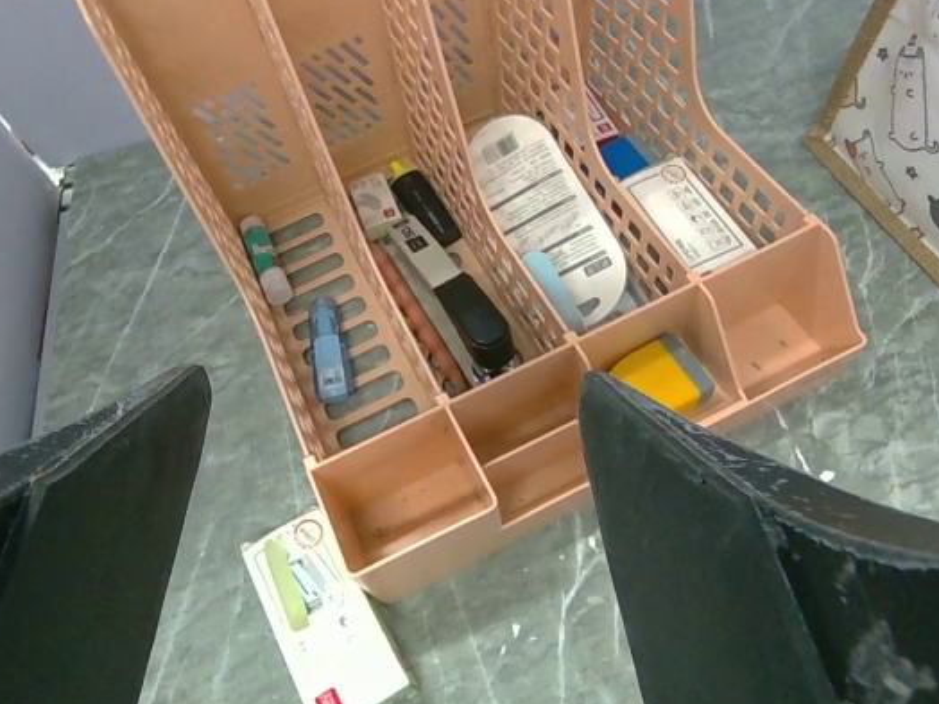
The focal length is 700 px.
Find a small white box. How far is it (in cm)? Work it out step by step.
Position in the image: (339, 654)
Edge pixels: (280, 646), (368, 601)
Span in the image = √((368 - 280)² + (646 - 601)²) = 99 px
True span ≈ 5.3 cm
Depth = focal length · true span / span in the image = 700 · 5.3 / 99 = 37.5 cm
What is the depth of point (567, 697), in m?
0.376
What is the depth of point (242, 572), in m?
0.442
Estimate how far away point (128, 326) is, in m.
0.561
